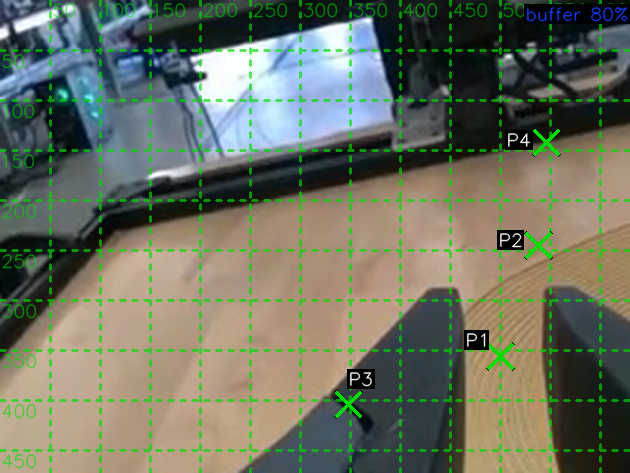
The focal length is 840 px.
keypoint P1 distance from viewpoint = 0.444 metres
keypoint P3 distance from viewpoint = 0.074 metres
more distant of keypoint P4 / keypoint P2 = Keypoint P4
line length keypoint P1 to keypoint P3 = 0.386 metres
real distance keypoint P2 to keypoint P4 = 0.208 metres
